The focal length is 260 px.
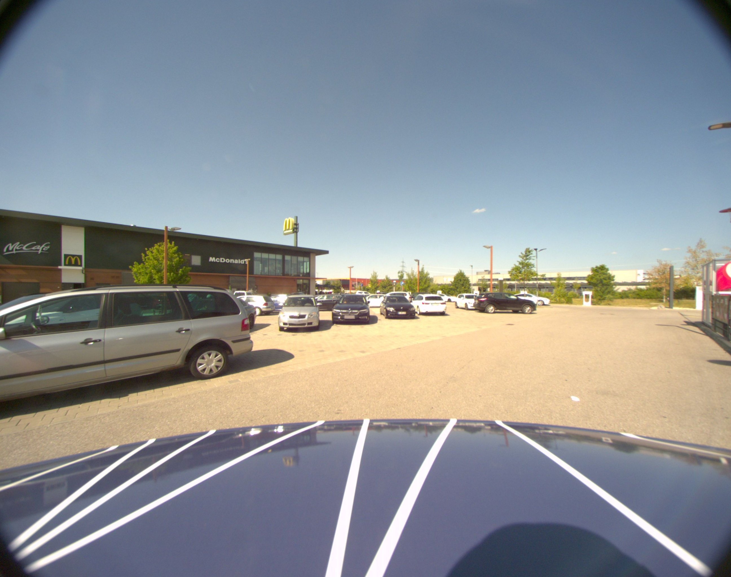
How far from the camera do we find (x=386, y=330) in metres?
11.5

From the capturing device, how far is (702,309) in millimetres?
11273

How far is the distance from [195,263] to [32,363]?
39.0 meters

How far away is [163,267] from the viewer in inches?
663

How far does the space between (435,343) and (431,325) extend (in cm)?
443

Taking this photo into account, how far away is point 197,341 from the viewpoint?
15.1ft

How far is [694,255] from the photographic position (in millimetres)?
37148

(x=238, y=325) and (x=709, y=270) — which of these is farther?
(x=709, y=270)

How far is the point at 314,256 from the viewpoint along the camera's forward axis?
48.9 meters

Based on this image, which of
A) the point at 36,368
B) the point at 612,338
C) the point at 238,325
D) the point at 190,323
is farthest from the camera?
the point at 612,338

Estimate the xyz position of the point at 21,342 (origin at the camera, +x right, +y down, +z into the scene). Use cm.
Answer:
(-455, 67, 338)

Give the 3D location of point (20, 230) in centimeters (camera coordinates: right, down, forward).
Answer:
(-3529, -621, 2617)

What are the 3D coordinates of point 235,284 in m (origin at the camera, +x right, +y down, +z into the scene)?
(-19.80, -0.95, 38.70)

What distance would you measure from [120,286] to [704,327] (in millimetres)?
48327

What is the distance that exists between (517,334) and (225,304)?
10.3 meters

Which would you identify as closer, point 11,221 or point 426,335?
point 426,335

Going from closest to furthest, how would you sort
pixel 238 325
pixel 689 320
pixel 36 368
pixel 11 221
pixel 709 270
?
pixel 36 368
pixel 238 325
pixel 709 270
pixel 689 320
pixel 11 221

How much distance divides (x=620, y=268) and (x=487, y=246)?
8218 cm

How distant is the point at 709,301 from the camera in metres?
10.1

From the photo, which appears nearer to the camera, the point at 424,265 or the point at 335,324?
the point at 335,324

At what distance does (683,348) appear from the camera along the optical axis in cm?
723

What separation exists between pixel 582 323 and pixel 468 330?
272 inches

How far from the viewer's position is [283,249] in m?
43.9
